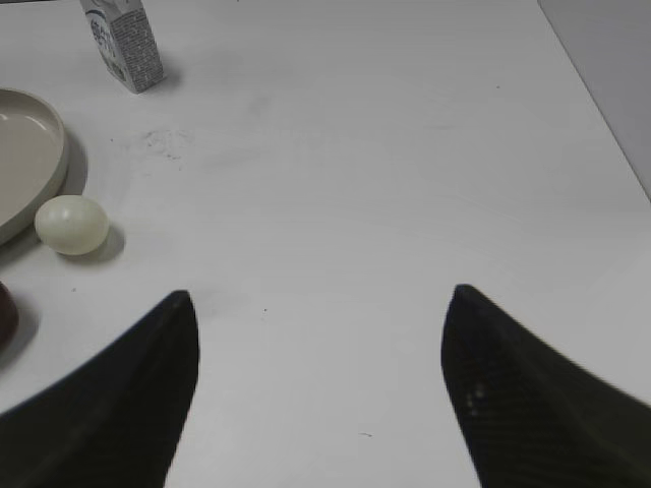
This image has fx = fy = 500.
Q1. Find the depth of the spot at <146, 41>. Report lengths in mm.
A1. 494 millimetres

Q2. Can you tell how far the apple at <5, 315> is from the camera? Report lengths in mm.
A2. 351 millimetres

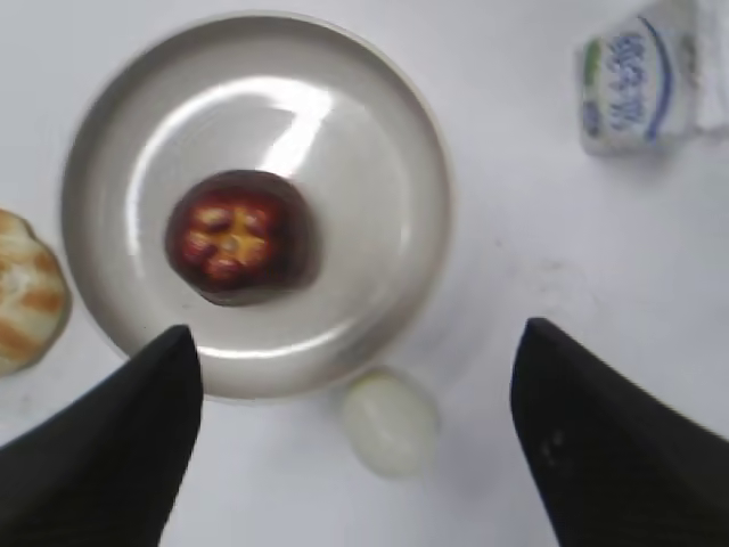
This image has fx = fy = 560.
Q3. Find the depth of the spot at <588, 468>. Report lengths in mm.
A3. 91 millimetres

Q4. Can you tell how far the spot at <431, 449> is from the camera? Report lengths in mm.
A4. 315 millimetres

